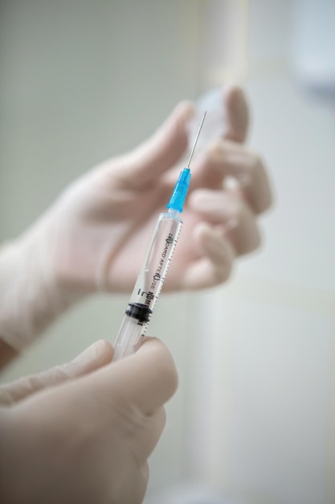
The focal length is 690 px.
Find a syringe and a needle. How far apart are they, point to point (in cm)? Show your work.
Syringe: pixel (154, 266), depth ≈ 29.4 cm
Needle: pixel (196, 138), depth ≈ 30.2 cm
Offset across the image ≈ 5.8 cm
Depth offset = 30.2 − 29.4 = 0.8 cm
Straight-line distance = √(offset across the image² + depth offset²) = √(5.8² + 0.8²) = 5.9 cm
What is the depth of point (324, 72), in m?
0.435
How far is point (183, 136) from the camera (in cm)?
40.3
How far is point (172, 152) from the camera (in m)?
0.410
